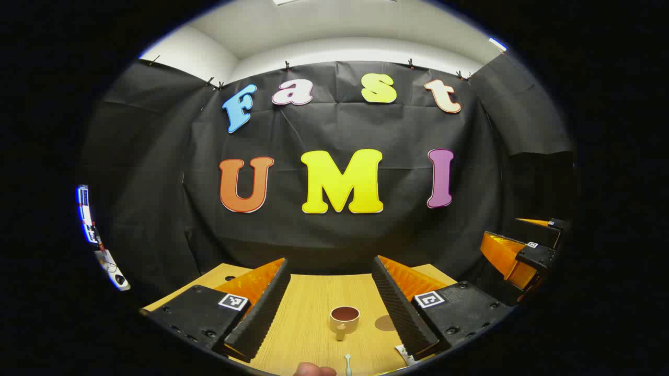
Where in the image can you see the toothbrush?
(348, 357)

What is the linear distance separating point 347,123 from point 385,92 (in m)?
0.305

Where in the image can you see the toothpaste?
(404, 355)

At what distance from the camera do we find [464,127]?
580mm

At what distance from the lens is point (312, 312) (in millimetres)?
398

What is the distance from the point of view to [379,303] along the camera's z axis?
43.2 cm

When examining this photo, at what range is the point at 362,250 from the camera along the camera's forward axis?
665 mm

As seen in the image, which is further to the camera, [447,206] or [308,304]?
[447,206]

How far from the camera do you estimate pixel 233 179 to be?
2.200 ft

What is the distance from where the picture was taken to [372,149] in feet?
2.194

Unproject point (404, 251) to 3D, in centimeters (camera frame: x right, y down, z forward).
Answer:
(32.7, 31.0, 66.9)

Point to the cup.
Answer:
(345, 318)

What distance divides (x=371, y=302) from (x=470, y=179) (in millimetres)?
750

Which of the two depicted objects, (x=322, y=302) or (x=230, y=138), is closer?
(x=322, y=302)

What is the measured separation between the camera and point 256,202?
26.29 inches

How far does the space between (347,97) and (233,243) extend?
0.949 m

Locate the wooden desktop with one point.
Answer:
[308, 335]

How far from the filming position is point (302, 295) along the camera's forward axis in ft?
1.625

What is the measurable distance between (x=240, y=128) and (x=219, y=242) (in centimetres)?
64.5

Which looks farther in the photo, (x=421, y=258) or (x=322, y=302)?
(x=421, y=258)

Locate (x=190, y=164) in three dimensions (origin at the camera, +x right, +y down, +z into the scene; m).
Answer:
(-0.710, -0.156, 0.599)

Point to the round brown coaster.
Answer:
[385, 322]
